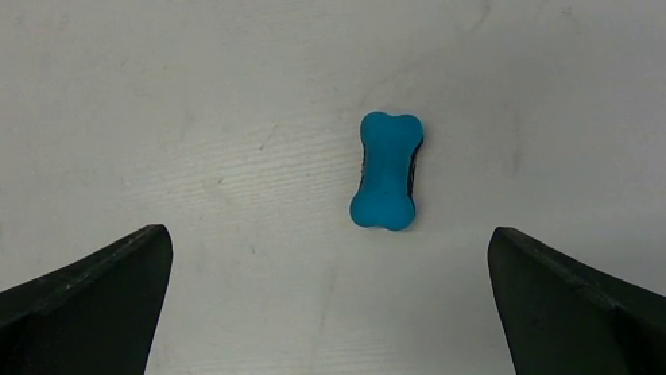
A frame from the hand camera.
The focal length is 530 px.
Q: Project the fingertip-to-small blue bone-shaped eraser vector onto the approach axis: how long is it?
(A) 5.4 inches
(B) 3.1 inches
A: A
Q: Sideways, where's the small blue bone-shaped eraser compared to the fingertips?
(A) left: 1.6 inches
(B) right: 1.6 inches
A: B
